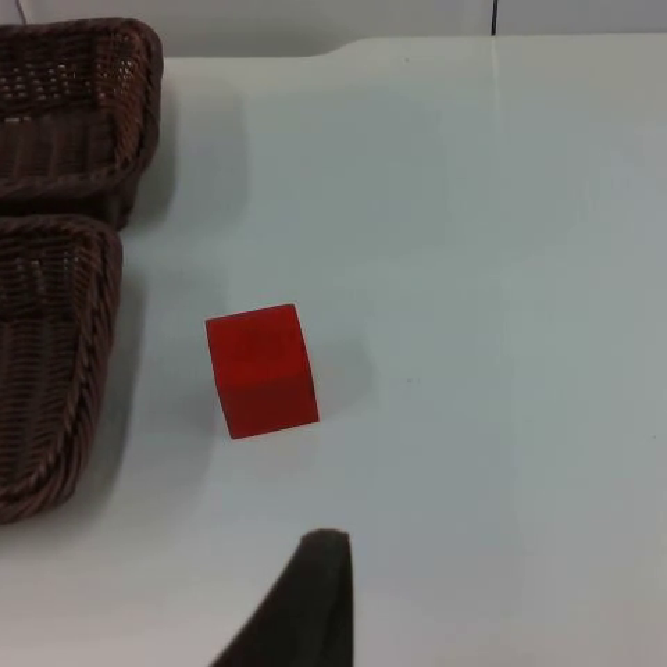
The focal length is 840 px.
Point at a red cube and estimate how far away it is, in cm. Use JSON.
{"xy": [257, 346], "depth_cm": 44.2}
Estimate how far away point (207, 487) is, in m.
0.445
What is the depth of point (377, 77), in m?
0.688
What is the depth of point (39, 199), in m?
0.499
